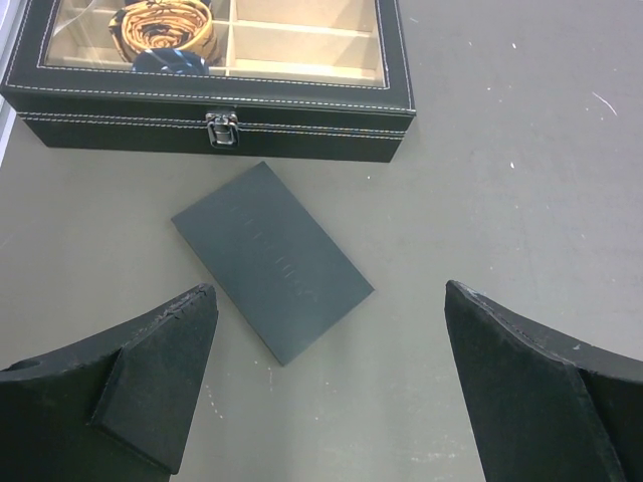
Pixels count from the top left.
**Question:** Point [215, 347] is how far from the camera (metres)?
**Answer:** 0.327 m

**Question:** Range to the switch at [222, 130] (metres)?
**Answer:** 0.346 m

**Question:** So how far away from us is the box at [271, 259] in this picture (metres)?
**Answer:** 0.344 m

